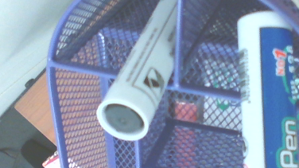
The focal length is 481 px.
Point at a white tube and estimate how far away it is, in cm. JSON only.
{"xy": [144, 64], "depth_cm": 15.7}
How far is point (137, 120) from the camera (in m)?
0.16
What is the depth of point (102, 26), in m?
0.21
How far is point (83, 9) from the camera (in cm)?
19.1
